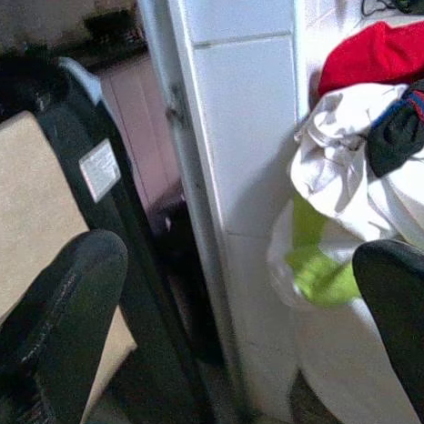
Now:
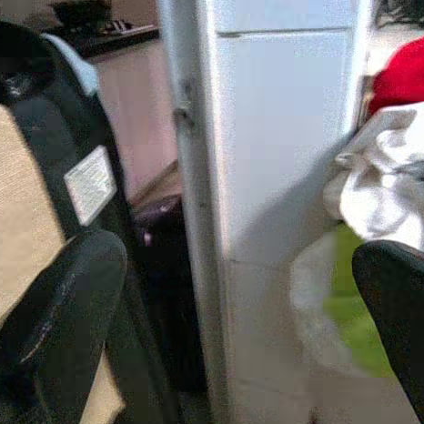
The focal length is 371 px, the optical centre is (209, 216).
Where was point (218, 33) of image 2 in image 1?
[194, 45]
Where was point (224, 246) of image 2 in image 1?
[219, 220]
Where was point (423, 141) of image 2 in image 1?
[348, 118]
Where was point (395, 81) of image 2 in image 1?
[332, 71]
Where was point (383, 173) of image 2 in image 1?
[322, 146]
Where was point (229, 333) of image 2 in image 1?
[234, 298]
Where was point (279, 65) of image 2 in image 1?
[242, 66]
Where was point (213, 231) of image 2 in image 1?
[209, 207]
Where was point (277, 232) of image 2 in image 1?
[260, 205]
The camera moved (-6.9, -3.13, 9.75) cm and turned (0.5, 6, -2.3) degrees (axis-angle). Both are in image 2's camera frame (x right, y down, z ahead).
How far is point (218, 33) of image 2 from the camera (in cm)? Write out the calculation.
Same point in image 1: (194, 45)
Lens distortion: small
Corrected for the turn = (194, 45) rotated by (-0.5, -6, 2.3) degrees = (162, 46)
Shift in x = 162 - 218 = -56 px
Pixels from centre = 162 - 209 = -47 px
Depth = (focal length * move right - pixels from centre * move ahead) / shift = (371 * (-6.9) - (-47) * 9.75) / (-56) = (-2559.9 - (-458.25)) / (-56) = -2101.65 / (-56) = 37.5 cm
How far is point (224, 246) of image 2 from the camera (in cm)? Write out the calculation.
Same point in image 1: (219, 220)
Lens distortion: small
Corrected for the turn = (219, 220) rotated by (-0.5, -6, 2.3) degrees = (180, 223)
Shift in x = 180 - 224 = -44 px
Pixels from centre = 180 - 209 = -29 px
Depth = (focal length * move right - pixels from centre * move ahead) / shift = (371 * (-6.9) - (-29) * 9.75) / (-44) = (-2559.9 - (-282.75)) / (-44) = -2277.15 / (-44) = 51.8 cm
